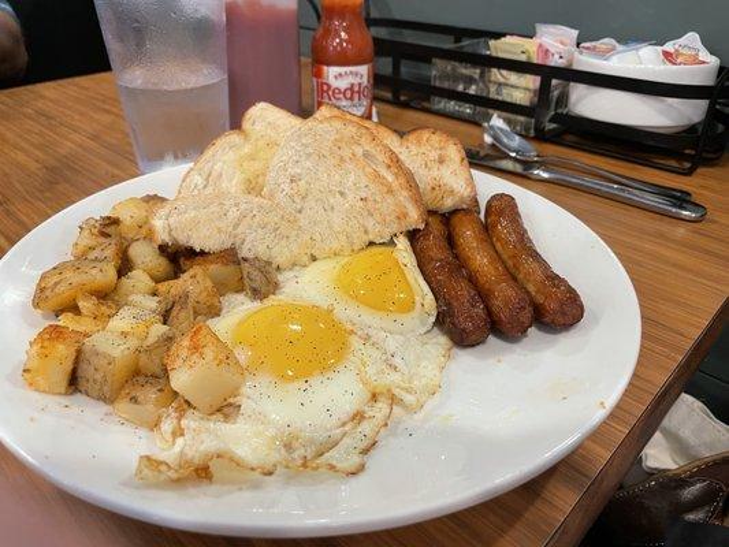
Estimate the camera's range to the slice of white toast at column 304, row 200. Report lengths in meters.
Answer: 0.392 m
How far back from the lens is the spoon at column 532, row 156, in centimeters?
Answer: 52.3 cm
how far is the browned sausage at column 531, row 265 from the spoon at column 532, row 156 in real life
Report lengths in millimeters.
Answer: 179 mm
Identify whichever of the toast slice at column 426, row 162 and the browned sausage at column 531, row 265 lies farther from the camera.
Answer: the toast slice
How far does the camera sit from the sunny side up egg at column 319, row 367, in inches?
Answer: 12.5 in
